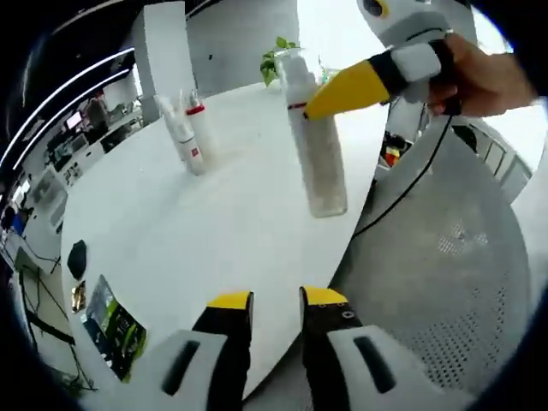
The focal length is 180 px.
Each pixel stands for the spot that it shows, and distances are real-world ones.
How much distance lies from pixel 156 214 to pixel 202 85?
3684mm

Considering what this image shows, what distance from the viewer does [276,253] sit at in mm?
215

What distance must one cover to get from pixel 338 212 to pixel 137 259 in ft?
0.95

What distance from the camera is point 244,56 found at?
2.09 metres

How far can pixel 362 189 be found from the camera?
0.28 meters

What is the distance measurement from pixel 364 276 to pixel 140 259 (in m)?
0.32

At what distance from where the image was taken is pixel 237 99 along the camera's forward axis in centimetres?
85.8

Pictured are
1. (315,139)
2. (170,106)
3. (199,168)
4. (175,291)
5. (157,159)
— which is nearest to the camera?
(315,139)

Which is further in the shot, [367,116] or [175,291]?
[367,116]

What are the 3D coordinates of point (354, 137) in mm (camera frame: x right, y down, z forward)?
(208, -185, 432)

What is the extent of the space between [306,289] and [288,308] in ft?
0.28

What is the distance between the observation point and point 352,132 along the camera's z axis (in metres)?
0.46

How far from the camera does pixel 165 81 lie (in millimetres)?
1804

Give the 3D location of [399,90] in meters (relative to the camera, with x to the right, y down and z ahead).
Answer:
(0.068, -0.065, 0.068)

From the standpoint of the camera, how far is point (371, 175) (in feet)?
1.01

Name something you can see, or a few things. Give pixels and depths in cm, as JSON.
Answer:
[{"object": "white table", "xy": [223, 214], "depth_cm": 26.8}]

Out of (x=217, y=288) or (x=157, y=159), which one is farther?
(x=157, y=159)

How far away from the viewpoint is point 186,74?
6.565 feet
